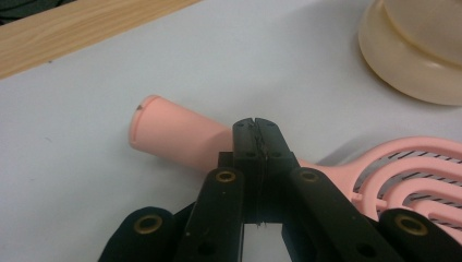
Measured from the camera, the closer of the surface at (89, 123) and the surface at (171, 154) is the surface at (171, 154).
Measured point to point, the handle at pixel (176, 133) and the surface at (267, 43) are 0.11 meters apart.
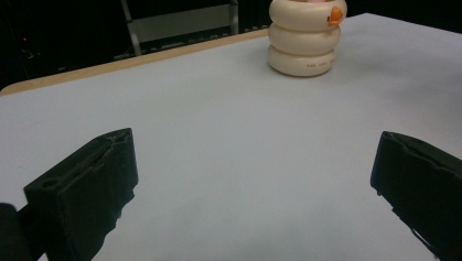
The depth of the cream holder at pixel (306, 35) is 0.31 meters.
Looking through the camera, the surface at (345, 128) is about 0.26 meters away.
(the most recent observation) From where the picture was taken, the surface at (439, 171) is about 0.06 meters away.
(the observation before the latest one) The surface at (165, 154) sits 0.12 meters from the camera.
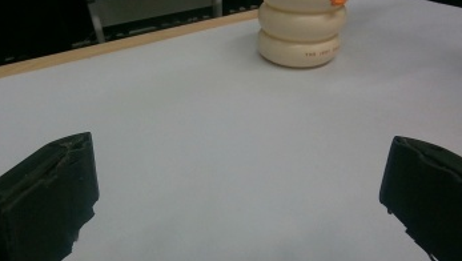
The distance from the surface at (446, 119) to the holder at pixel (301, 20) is 0.17 meters.
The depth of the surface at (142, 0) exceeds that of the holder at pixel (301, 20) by 1.31 meters.
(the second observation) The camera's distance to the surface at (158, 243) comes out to 0.17 meters.
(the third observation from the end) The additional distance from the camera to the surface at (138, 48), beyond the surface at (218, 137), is 0.07 meters.
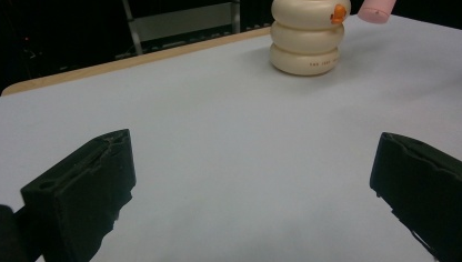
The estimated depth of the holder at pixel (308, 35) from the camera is 0.31 meters.
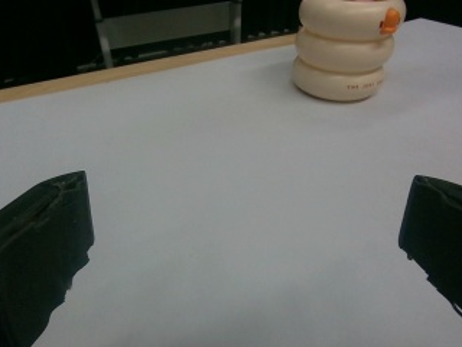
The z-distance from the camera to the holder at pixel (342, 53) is 0.32 meters.
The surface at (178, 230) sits 0.21 meters from the camera.
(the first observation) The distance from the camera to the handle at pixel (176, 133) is 0.11 meters.
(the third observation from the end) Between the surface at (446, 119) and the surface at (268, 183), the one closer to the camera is the surface at (268, 183).
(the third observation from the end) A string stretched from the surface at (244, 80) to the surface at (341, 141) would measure 0.13 meters.
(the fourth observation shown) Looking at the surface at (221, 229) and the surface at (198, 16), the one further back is the surface at (198, 16).
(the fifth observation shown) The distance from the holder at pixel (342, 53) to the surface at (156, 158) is 0.21 meters.
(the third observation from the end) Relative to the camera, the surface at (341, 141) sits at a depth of 0.25 meters.
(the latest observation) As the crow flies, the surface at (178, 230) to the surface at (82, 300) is 0.07 meters.
